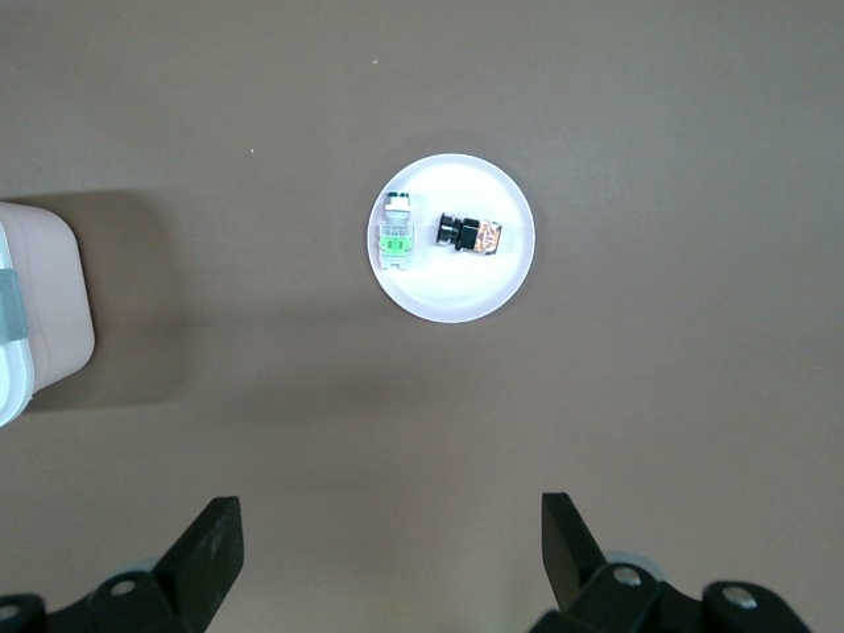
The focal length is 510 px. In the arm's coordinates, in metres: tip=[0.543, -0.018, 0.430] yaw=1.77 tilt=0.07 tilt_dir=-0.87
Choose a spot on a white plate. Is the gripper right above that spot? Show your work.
White plate: pixel (450, 286)
Spot straight below the gripper: (434, 315)
Gap right in the image ≈ 0.019 m
Gap up in the image ≈ 0.032 m
Image right, in the arm's axes = (cos(yaw), sin(yaw)) = (cos(1.77), sin(1.77)) = (-0.198, 0.980)
Image up, in the arm's axes = (-sin(yaw), cos(yaw)) = (-0.980, -0.198)
Move = gap right × image right + gap up × image up = 0.019 × (-0.198, 0.980) + 0.032 × (-0.980, -0.198) = (-0.035, 0.012) m
Target = tip + move = (0.543, -0.018) + (-0.035, 0.012) = (0.508, -0.006) m
Length of the move = √((-0.035)² + 0.012²) = 0.037 m
Lined up (within 0.02 m)? 0.037 ≥ 0.02, so no
